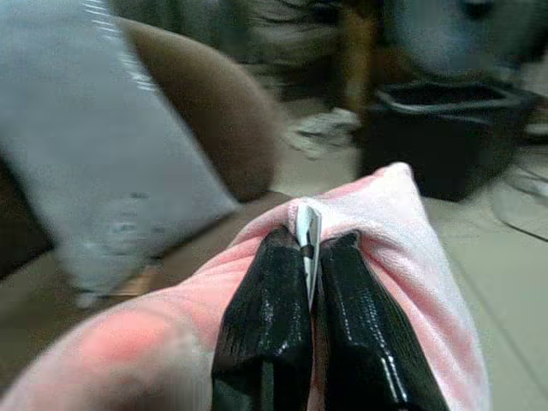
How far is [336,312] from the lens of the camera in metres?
0.06

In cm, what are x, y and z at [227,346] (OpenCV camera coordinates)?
(-0.9, 2.5, 6.1)

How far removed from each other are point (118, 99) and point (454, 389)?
1.669ft

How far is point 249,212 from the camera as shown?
0.66 m

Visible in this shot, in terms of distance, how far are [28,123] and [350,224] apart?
0.49 meters

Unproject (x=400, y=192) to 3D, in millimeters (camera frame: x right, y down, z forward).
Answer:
(58, -6, 165)

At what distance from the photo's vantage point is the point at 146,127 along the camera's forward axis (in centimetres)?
50.3

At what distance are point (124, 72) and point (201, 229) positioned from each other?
0.26 meters

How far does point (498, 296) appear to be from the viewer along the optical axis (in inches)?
36.81

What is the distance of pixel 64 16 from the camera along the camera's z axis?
0.47m

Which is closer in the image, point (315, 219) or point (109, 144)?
point (315, 219)

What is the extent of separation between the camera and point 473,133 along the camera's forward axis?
3.650 ft

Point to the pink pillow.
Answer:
(402, 230)

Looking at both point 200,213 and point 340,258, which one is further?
point 200,213

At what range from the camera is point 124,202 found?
471 millimetres

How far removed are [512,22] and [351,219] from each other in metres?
1.24

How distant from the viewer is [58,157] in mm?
449

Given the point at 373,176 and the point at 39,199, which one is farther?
the point at 39,199
